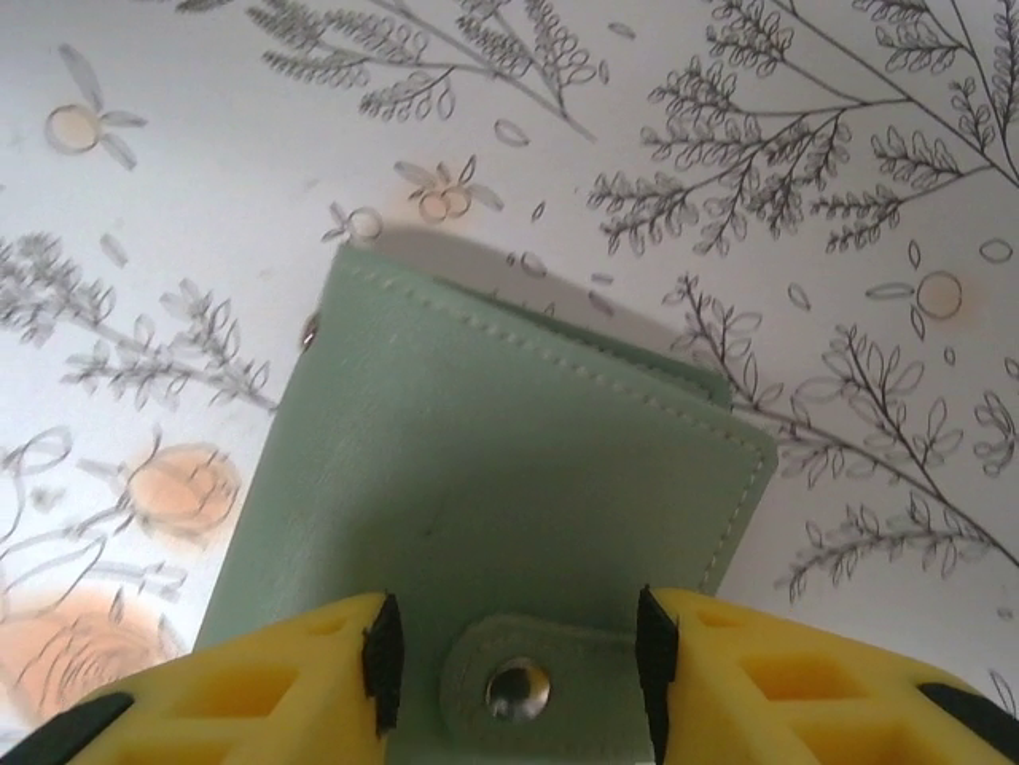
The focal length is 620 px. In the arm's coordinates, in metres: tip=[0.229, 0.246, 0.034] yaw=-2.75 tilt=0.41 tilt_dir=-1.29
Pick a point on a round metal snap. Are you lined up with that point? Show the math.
Round metal snap: at (518, 689)
Where the gripper would land: (519, 601)
Error right in the picture ≈ -0.001 m
Error up in the picture ≈ -0.015 m
Picture right, in the arm's axes = (cos(yaw), sin(yaw)) = (cos(-2.75), sin(-2.75)) = (-0.924, -0.382)
Picture up, in the arm's axes = (-sin(yaw), cos(yaw)) = (0.382, -0.924)
Move = error right × picture right + error up × picture up = -0.001 × (-0.924, -0.382) + (-0.015) × (0.382, -0.924) = (-0.005, 0.014) m
New position = tip + move = (0.229, 0.246) + (-0.005, 0.014) = (0.224, 0.260) m
Length of the move = √((-0.005)² + 0.014²) = 0.015 m
Lined up (within 0.02 m)? 0.015 < 0.02, so yes
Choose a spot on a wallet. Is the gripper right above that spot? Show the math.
Wallet: at (489, 462)
Where the gripper would land: (519, 601)
Error right in the picture ≈ -0.005 m
Error up in the picture ≈ 0.023 m
Picture right, in the arm's axes = (cos(yaw), sin(yaw)) = (cos(-2.75), sin(-2.75)) = (-0.924, -0.382)
Picture up, in the arm's axes = (-sin(yaw), cos(yaw)) = (0.382, -0.924)
Move = error right × picture right + error up × picture up = -0.005 × (-0.924, -0.382) + 0.023 × (0.382, -0.924) = (0.013, -0.019) m
New position = tip + move = (0.229, 0.246) + (0.013, -0.019) = (0.242, 0.227) m
Length of the move = √(0.013² + (-0.019)²) = 0.023 m
Lined up (within 0.02 m)? 0.023 ≥ 0.02, so no
